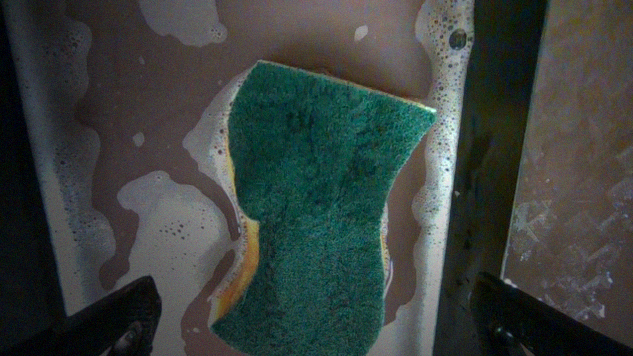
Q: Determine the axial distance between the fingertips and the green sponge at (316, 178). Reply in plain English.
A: Still 2.9 cm.
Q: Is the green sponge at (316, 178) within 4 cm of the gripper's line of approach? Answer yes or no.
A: Yes.
